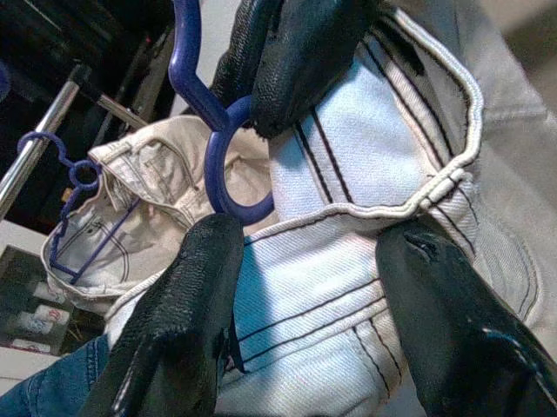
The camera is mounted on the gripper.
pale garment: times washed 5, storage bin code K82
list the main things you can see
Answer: pale garments, purple hangers, black gripper fingers, metal rail, blue denim
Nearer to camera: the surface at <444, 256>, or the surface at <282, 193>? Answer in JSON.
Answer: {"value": "surface at <444, 256>"}
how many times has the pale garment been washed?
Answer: The pale garment has been washed 5 times.
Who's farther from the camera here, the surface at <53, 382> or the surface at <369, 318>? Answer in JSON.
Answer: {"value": "surface at <53, 382>"}
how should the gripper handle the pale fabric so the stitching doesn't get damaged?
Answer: grip gently, don't yank
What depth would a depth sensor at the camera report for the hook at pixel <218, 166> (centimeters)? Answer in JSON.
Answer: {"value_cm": 11.0}
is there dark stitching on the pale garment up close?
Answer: yes, dark stitch lines
